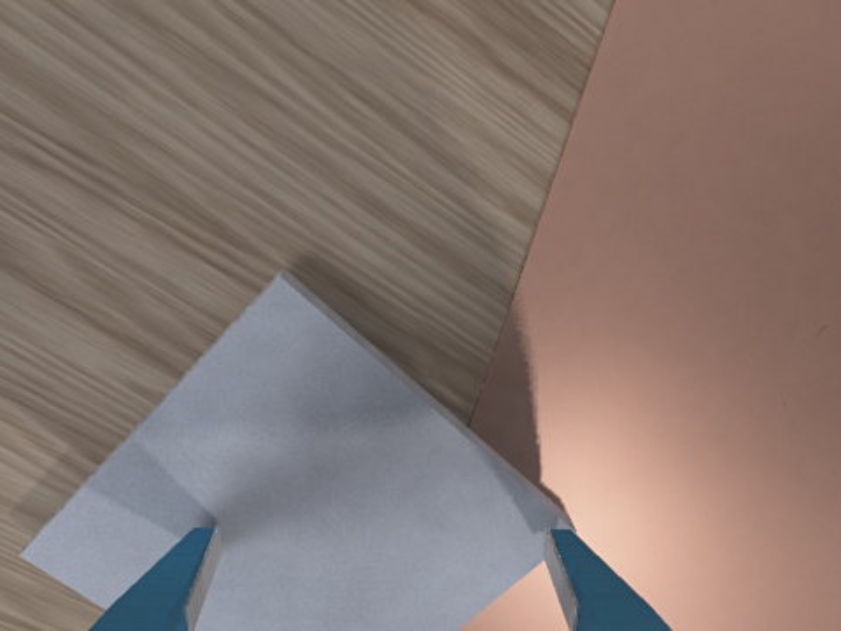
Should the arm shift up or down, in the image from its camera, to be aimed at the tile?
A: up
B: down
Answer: A: up
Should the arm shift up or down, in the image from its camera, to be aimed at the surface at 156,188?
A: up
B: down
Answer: A: up
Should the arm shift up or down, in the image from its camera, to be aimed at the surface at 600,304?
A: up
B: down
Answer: A: up
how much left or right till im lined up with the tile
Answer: left: 2.0 centimetres
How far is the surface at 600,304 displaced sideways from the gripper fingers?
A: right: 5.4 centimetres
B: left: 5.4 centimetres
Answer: A: right: 5.4 centimetres
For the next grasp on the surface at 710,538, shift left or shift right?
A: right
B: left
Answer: A: right
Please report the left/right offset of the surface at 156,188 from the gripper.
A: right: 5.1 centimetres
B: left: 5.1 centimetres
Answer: B: left: 5.1 centimetres
